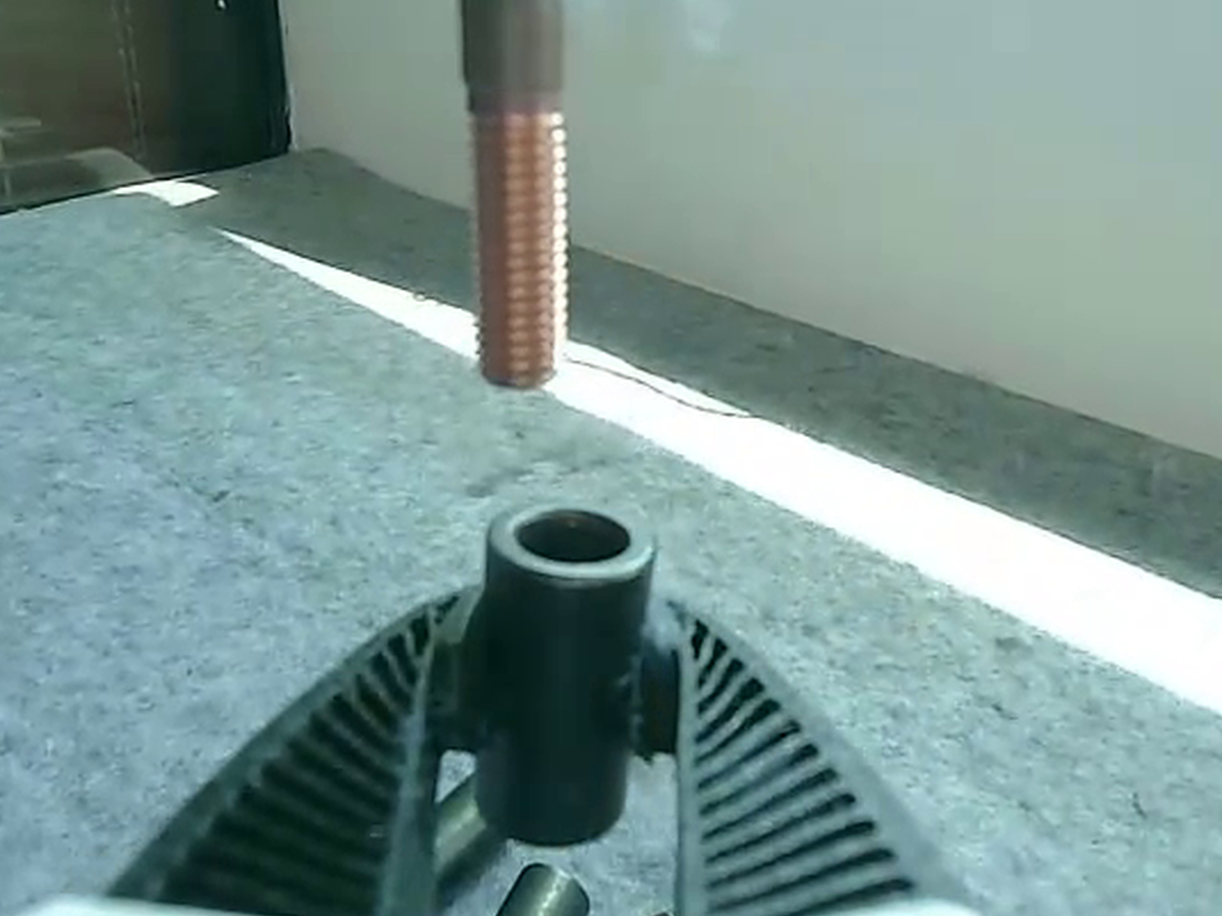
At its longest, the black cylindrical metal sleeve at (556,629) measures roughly 1.5 inches.
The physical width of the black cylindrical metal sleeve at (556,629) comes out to 0.8 inches.
